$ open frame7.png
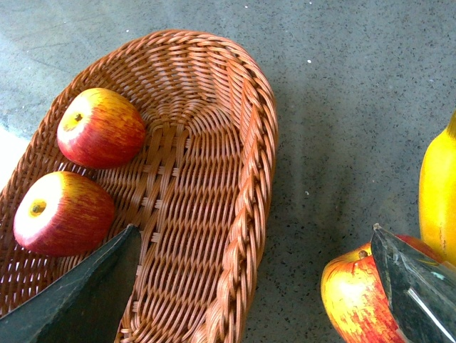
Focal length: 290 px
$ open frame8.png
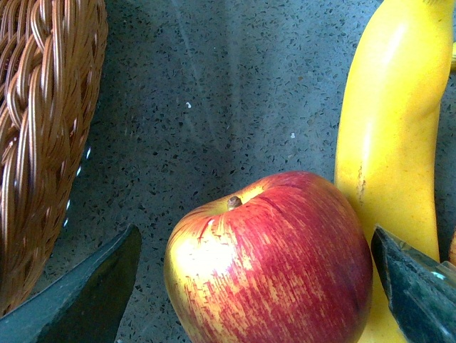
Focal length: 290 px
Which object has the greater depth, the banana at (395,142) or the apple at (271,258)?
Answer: The banana is farther.
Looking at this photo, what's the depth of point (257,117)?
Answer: 16.4 cm from the camera.
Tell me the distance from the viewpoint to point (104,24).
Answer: Maybe 16.1 cm.
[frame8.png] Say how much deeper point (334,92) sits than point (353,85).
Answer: Point (334,92) sits 4.8 cm further back.
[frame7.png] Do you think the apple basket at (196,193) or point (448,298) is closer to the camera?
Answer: Pretty sure it's point (448,298).
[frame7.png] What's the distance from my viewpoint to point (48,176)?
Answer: Looks like 24.1 cm.
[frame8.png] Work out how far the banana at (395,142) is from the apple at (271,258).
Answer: 7.4 cm or so.
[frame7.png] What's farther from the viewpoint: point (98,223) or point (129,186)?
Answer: Point (129,186) is further.
